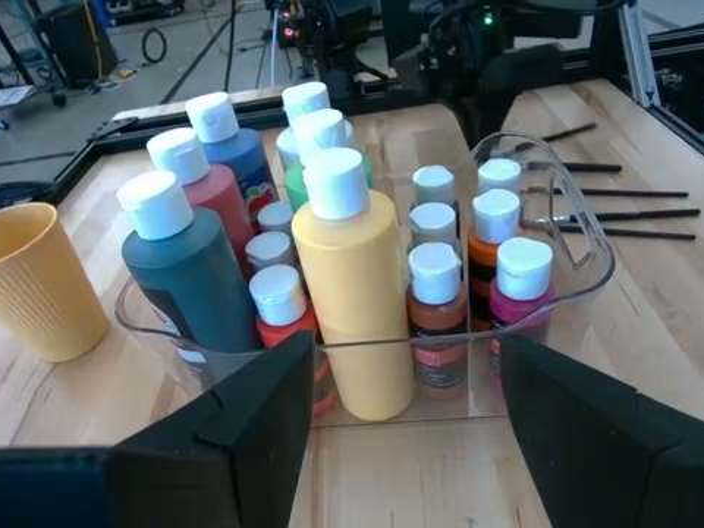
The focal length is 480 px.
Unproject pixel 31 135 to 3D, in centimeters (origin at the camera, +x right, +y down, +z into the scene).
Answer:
(-220.2, -88.2, 330.4)

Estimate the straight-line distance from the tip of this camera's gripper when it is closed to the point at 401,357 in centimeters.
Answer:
14.3

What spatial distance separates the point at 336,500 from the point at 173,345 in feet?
0.40

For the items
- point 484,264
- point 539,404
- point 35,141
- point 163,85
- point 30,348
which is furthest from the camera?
point 163,85

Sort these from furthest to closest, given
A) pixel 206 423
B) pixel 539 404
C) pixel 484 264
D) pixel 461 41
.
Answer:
1. pixel 461 41
2. pixel 484 264
3. pixel 539 404
4. pixel 206 423

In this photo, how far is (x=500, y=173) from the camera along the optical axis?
28.0 centimetres

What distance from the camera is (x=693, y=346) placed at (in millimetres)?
295

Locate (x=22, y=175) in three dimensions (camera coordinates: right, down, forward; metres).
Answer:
(-1.938, -0.522, 2.830)

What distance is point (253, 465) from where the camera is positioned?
0.07 m

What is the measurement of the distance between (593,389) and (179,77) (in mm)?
4211

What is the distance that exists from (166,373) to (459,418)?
8.44 inches

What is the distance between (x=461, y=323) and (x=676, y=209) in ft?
0.92

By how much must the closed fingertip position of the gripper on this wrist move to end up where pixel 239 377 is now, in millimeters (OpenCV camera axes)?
(-32, -1, -28)

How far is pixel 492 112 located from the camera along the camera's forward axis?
463 mm

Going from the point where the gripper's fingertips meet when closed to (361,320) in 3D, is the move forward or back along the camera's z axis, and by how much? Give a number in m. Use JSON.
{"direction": "forward", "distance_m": 0.120}

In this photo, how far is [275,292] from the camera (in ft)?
0.80

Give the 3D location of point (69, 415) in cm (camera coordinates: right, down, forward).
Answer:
(-19.9, 10.7, 33.6)

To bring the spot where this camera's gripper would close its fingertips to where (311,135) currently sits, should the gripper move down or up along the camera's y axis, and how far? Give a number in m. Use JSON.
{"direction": "up", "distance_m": 0.084}

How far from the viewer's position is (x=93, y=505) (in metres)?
0.04

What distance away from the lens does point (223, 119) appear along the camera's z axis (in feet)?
0.97

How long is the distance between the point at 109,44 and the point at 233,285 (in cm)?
448.1

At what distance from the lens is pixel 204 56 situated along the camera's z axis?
4.01 metres

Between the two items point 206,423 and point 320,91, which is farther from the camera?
point 320,91

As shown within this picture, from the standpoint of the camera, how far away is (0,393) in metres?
0.36

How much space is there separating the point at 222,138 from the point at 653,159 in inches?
16.49

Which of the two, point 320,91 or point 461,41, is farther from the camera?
point 461,41

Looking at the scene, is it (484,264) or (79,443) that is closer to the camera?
(484,264)
